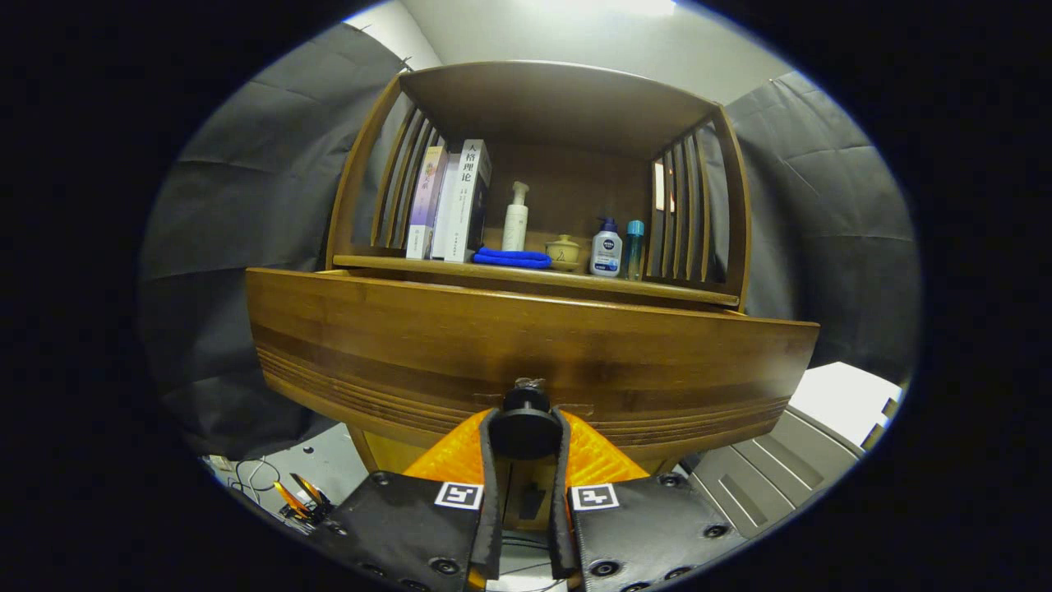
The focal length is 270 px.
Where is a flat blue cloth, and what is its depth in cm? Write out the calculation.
Position in the image: (512, 258)
Edges: (474, 255), (551, 262)
Size in the image = √((551 − 474)² + (262 − 255)²) = 77 px
Actual size ≈ 13.4 cm
Distance from the camera = focal length × actual size / size in the image = 270 × 13.4 / 77 = 47.0 cm
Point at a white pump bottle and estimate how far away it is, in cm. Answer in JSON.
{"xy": [515, 218], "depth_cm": 49.6}
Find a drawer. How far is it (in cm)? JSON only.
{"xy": [411, 345], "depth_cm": 16.8}
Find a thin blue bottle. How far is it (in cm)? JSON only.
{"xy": [634, 249], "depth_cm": 52.2}
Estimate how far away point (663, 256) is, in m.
0.510
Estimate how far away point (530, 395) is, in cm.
15.3
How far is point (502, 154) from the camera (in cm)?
56.7
